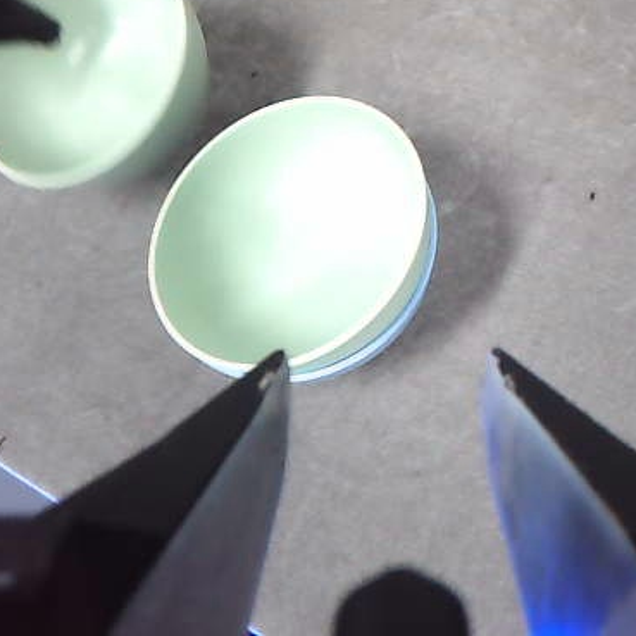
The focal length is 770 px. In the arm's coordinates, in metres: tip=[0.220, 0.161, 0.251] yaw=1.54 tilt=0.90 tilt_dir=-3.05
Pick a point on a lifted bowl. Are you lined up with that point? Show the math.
Lifted bowl: at (85, 68)
Where the gripper would land if lowered straight down: (465, 548)
Error right in the picture ≈ -0.217 m
Error up in the picture ≈ 0.265 m
Picture right, in the arm's axes = (cos(yaw), sin(yaw)) = (cos(1.54), sin(1.54)) = (0.031, 1.000)
Picture up, in the arm's axes = (-sin(yaw), cos(yaw)) = (-1.000, 0.031)
Move = error right · picture right + error up · picture up = -0.217 · (0.031, 1.000) + 0.265 · (-1.000, 0.031) = (-0.272, -0.209) m
Target = tip + move = (0.220, 0.161) + (-0.272, -0.209) = (-0.052, -0.048) m
Distance to move = √((-0.272)² + (-0.209)²) = 0.343 m
Lined up (within 0.02 m)? 0.343 ≥ 0.02, so no
